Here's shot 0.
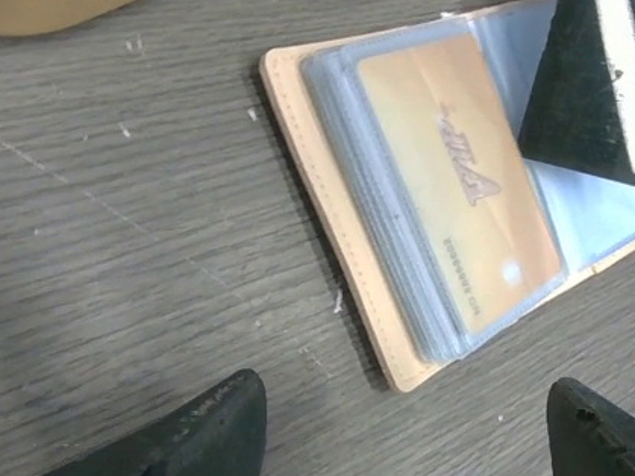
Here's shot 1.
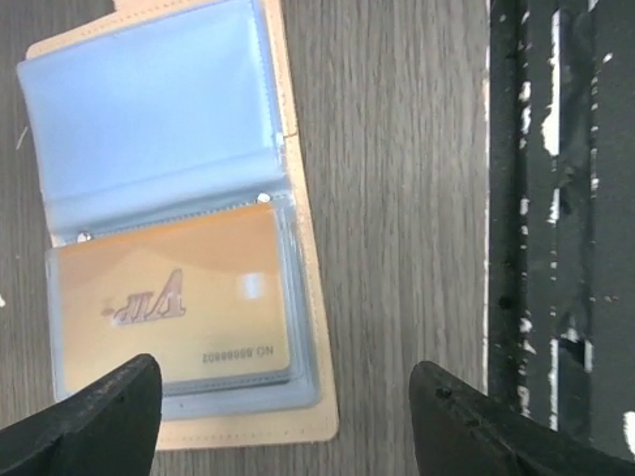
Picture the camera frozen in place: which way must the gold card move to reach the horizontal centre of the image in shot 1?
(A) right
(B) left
A
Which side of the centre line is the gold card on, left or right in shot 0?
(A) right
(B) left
A
